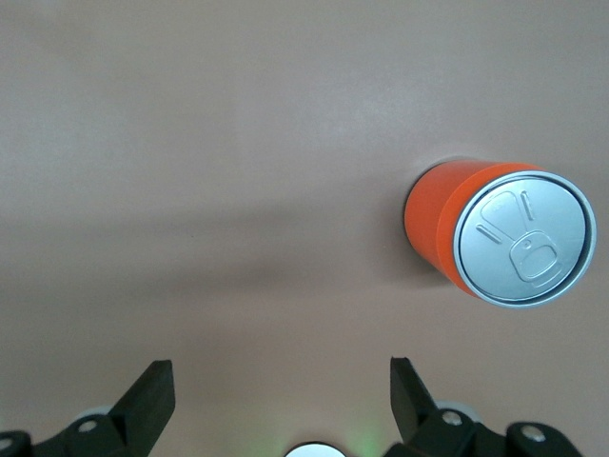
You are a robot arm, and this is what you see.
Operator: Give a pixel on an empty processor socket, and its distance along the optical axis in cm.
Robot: empty processor socket not found
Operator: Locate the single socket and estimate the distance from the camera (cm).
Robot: no single socket in view
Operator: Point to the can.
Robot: (500, 239)
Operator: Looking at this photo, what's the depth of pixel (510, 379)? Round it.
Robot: 68 cm
